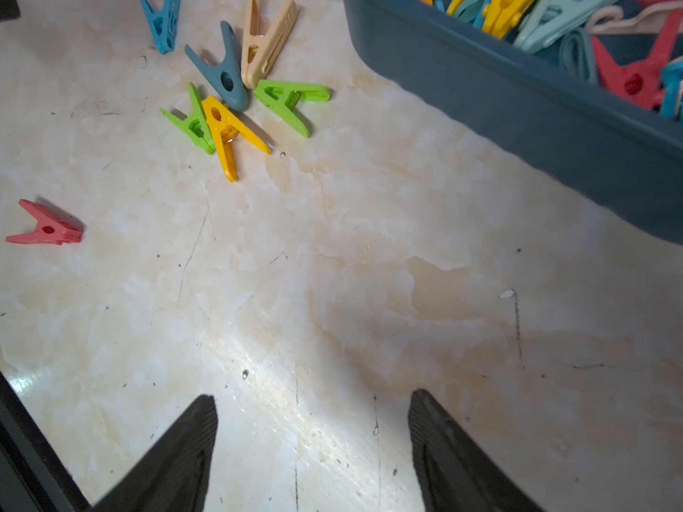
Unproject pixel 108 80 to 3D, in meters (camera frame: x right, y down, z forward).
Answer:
(-0.183, -0.128, 0.206)

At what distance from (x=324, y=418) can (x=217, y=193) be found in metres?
0.142

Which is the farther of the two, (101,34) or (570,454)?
(101,34)

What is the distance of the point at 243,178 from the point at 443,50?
0.126 metres

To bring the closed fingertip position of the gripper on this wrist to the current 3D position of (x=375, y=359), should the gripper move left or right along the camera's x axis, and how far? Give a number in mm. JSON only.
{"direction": "right", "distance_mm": 26}

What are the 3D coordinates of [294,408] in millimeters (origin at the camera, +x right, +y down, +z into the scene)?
(-26, 78, 158)

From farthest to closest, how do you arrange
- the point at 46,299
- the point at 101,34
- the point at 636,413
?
the point at 101,34, the point at 46,299, the point at 636,413

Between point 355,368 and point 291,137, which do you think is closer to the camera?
point 355,368

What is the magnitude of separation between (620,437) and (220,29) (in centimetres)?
31.8

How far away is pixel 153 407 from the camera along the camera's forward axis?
16.7cm

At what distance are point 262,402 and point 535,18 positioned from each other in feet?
0.782

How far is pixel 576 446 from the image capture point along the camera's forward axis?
14.2 centimetres

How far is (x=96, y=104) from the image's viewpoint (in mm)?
204

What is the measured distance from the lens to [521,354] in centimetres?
15.0

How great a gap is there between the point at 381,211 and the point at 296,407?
113 mm

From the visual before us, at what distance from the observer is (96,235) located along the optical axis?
188mm

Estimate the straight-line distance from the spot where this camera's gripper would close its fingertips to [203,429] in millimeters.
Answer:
35

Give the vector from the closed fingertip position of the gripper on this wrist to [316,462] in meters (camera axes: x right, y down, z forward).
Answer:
(-0.005, 0.053, 0.057)

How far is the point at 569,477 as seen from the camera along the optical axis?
141 mm

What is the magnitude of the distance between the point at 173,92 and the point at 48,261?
0.485ft

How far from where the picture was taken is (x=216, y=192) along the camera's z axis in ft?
0.596

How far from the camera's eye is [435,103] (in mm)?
162

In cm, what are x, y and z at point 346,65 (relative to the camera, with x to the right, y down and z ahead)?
(0.3, -11.4, 18.3)

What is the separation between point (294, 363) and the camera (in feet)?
0.528

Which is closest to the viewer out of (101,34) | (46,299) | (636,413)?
(636,413)

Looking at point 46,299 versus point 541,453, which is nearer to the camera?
point 541,453

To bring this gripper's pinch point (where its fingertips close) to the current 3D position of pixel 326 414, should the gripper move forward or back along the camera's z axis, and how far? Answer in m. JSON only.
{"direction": "forward", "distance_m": 0.060}
